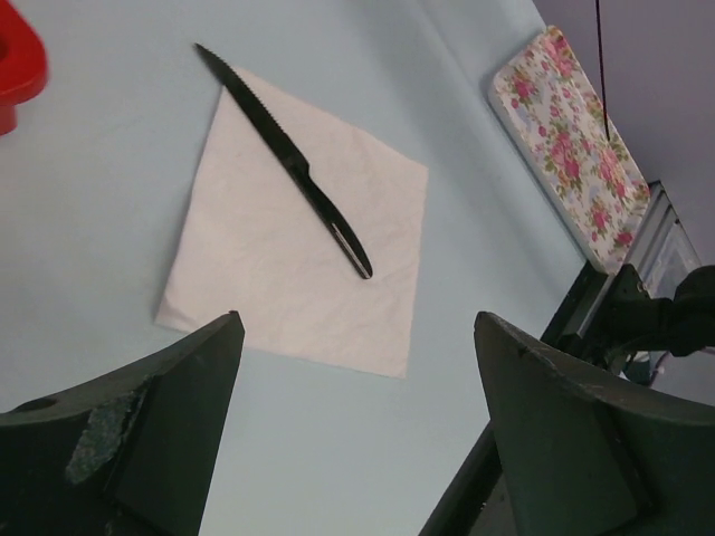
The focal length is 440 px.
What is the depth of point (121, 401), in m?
0.077
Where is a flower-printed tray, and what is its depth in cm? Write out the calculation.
Location: (544, 99)
Edge pixels: (519, 54), (628, 249)
Size in pixels = sqrt((628 - 519)**2 + (249 - 54)**2) = 223 px
True size ~ 29.7 cm
Depth = focal length * true size / size in pixels = 440 * 29.7 / 223 = 58.6 cm
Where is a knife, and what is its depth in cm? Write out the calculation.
Location: (288, 155)
Edge pixels: (213, 52), (372, 271)
Size in pixels = sqrt((372 - 213)**2 + (271 - 52)**2) = 271 px
True size ~ 20.5 cm
Depth = focal length * true size / size in pixels = 440 * 20.5 / 271 = 33.3 cm
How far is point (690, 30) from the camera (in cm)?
57.3
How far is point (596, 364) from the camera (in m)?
0.509
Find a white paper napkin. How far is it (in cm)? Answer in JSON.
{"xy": [257, 256], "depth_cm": 31.4}
